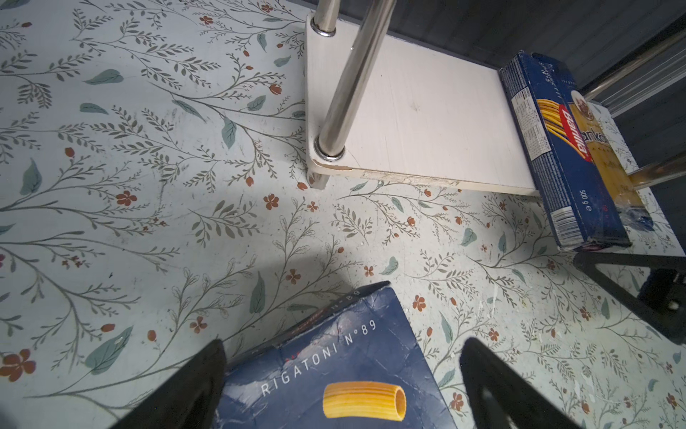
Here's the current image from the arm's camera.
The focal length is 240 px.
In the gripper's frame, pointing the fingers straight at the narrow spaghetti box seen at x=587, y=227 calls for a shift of 27 centimetres to the right and 4 centimetres down.
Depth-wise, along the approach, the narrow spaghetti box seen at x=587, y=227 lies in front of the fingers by 16 centimetres.
